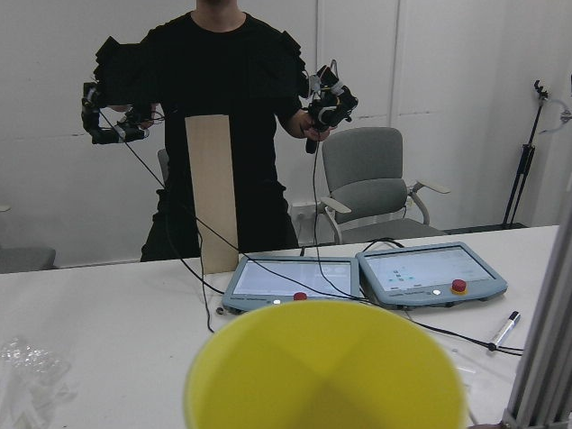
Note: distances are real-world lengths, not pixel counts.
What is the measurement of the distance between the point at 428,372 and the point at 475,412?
608 mm

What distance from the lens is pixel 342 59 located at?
219.7 centimetres

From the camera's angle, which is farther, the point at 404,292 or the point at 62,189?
the point at 62,189

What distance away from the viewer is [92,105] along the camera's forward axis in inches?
41.63

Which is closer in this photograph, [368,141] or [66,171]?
[368,141]

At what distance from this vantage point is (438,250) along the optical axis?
1082 mm

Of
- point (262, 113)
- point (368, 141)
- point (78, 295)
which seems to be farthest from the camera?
point (368, 141)

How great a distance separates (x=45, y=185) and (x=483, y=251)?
6.842 feet

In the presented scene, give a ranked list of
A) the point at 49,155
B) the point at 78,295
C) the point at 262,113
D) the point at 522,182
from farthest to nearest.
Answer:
the point at 522,182 > the point at 49,155 > the point at 262,113 > the point at 78,295

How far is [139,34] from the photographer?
1992 millimetres

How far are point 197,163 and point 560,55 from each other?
91.50 inches

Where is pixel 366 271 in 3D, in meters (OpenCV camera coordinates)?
(0.191, 0.137, 1.000)

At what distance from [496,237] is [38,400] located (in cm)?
117.3

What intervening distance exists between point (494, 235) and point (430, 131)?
1336 millimetres

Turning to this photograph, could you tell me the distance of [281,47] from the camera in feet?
2.926

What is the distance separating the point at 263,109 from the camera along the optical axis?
1.237 m

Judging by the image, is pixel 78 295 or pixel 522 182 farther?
pixel 522 182

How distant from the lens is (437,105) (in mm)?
2366

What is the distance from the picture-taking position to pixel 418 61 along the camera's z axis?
2.255 m

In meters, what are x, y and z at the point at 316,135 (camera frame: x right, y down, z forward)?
(0.076, -0.196, 1.043)

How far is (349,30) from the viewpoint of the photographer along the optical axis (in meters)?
2.144

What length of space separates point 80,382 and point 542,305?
2.417 ft

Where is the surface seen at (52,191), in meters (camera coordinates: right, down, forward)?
(-1.225, -0.121, 2.200)
